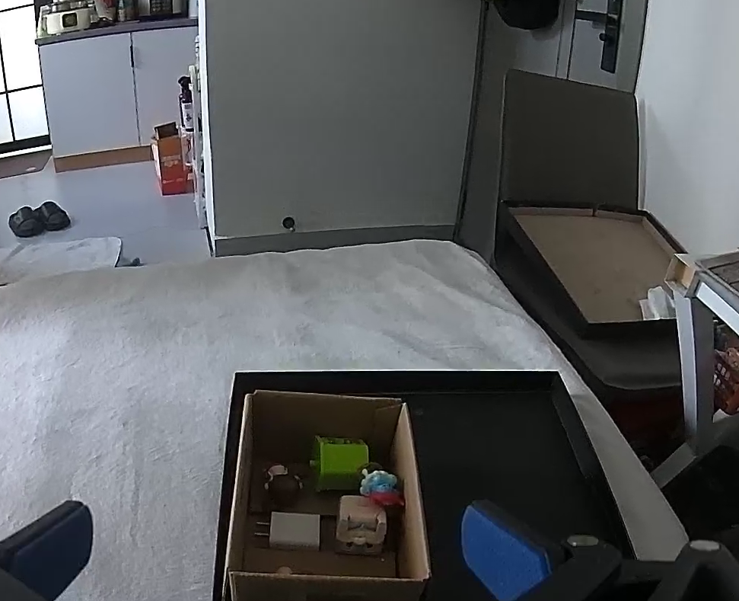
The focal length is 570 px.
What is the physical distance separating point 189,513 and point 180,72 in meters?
2.329

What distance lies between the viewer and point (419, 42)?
1.572m

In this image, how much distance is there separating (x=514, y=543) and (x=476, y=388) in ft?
1.742

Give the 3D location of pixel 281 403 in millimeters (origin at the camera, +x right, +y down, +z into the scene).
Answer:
(-73, 86, 467)

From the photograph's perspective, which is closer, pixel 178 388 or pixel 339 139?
pixel 178 388

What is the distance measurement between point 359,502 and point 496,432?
0.207 m

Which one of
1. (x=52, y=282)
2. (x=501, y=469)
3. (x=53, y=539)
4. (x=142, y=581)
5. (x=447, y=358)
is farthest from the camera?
(x=52, y=282)

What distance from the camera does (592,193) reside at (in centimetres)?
105.1

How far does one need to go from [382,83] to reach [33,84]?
2.015 metres

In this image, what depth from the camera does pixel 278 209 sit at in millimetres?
1720

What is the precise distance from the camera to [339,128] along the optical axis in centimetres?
164.7

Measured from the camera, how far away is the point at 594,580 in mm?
77

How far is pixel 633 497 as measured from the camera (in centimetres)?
51.7

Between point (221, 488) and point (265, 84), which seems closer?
point (221, 488)

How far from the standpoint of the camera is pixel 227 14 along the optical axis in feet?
4.491

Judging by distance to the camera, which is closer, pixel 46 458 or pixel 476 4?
pixel 46 458

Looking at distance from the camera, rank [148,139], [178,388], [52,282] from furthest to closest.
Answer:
[148,139], [52,282], [178,388]

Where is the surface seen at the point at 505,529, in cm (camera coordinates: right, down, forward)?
(3.0, 4.7, 10.9)

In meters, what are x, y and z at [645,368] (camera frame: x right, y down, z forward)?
(0.404, 0.086, 0.752)

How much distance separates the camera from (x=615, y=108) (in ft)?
3.363

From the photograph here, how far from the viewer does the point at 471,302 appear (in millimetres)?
798

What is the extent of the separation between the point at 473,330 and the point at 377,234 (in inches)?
44.55

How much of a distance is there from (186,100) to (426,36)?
2.613ft
